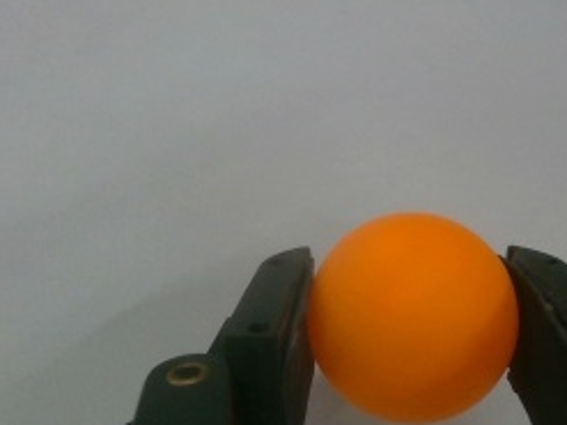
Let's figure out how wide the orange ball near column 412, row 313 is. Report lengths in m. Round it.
0.03 meters.

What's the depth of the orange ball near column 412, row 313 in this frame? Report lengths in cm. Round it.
7 centimeters.

